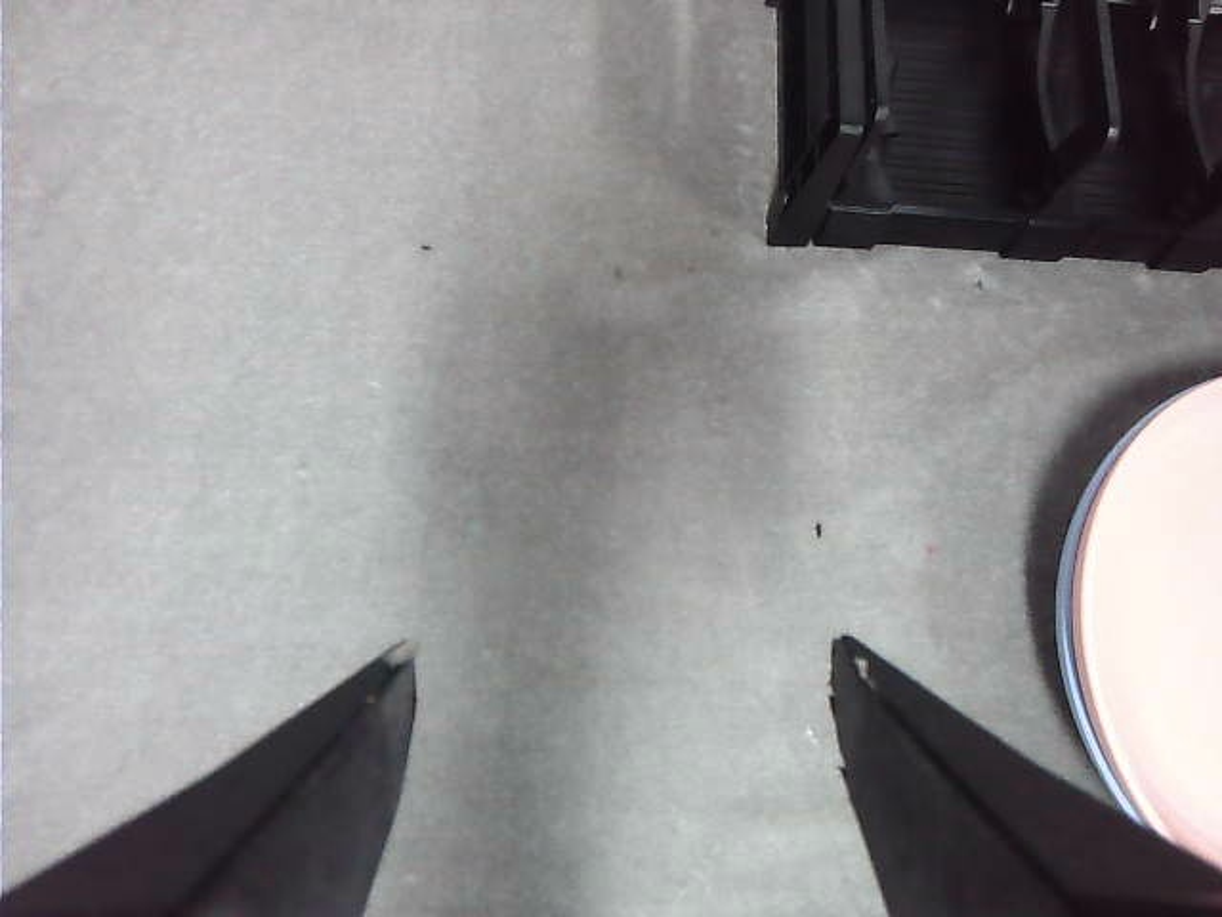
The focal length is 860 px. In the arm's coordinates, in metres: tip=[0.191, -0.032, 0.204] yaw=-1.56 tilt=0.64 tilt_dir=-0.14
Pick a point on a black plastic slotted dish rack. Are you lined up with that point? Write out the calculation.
Black plastic slotted dish rack: at (1020, 128)
Where the gripper would land if lowered vertically: (572, 690)
Offset right in the picture ≈ 0.181 m
Offset up in the picture ≈ 0.222 m
Picture right, in the arm's axes = (cos(yaw), sin(yaw)) = (cos(-1.56), sin(-1.56)) = (0.011, -1.000)
Picture up, in the arm's axes = (-sin(yaw), cos(yaw)) = (1.000, 0.011)
Move = offset right × picture right + offset up × picture up = 0.181 × (0.011, -1.000) + 0.222 × (1.000, 0.011) = (0.224, -0.179) m
Target = tip + move = (0.191, -0.032) + (0.224, -0.179) = (0.415, -0.211) m
Distance to move = √(0.224² + (-0.179)²) = 0.287 m
Lined up (within 0.02 m)? 0.287 ≥ 0.02, so no
